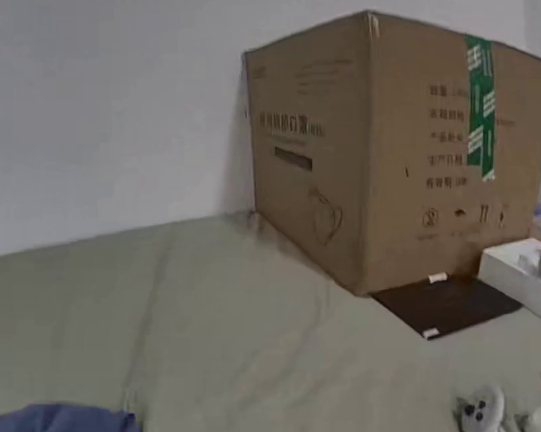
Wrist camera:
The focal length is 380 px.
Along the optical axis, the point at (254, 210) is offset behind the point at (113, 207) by 16.3 cm.
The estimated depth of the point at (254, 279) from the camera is 72.8 cm.
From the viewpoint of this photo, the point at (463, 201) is 69.7 cm away.
